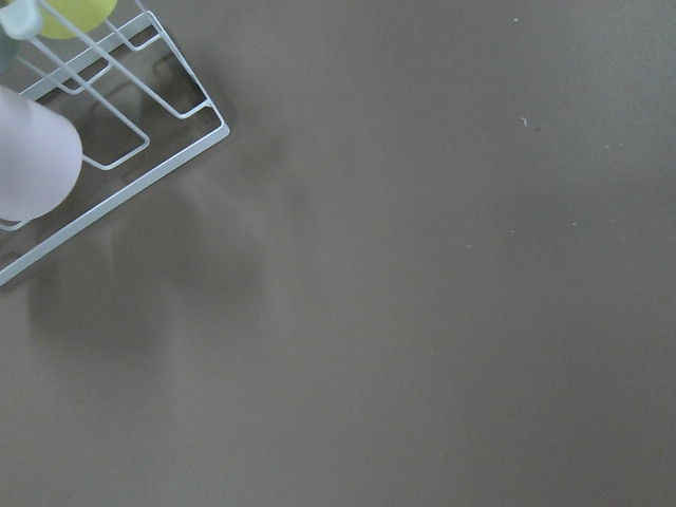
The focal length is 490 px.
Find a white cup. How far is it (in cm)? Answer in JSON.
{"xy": [40, 145], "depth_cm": 27.8}
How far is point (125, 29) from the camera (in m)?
0.410
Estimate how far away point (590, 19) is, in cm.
37.5
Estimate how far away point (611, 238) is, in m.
0.341
